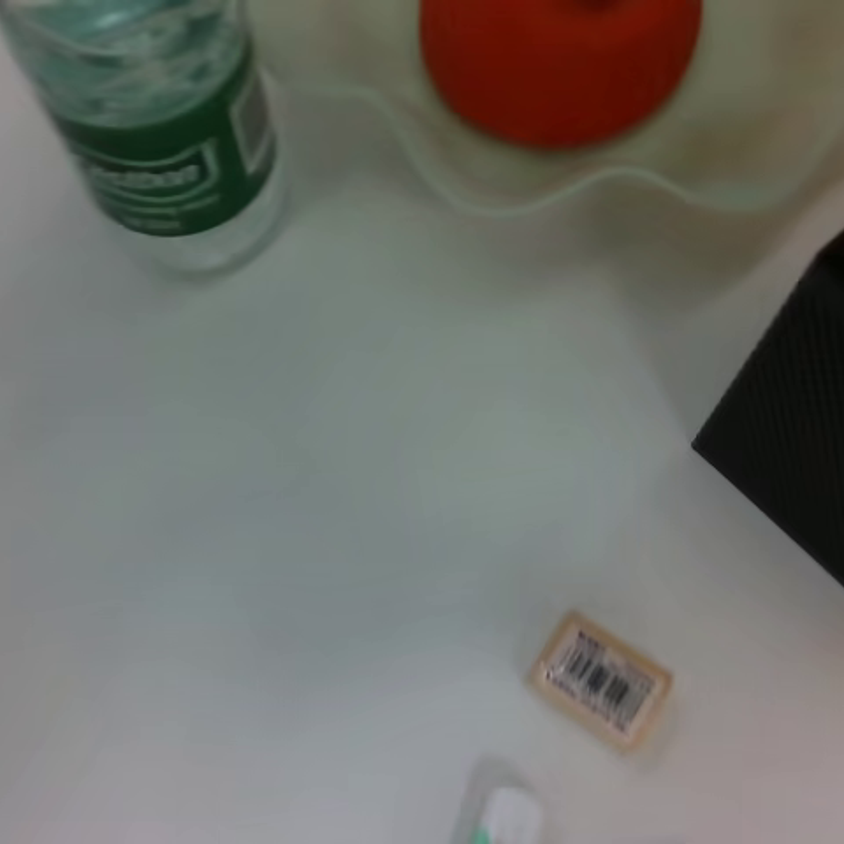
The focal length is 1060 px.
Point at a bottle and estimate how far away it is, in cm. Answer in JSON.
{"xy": [164, 143], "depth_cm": 26.8}
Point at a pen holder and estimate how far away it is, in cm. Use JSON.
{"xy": [841, 442], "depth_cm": 24.2}
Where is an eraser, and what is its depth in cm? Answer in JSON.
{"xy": [598, 676], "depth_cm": 28.3}
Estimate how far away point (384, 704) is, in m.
0.286
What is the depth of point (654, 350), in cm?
31.9
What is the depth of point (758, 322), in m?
0.320
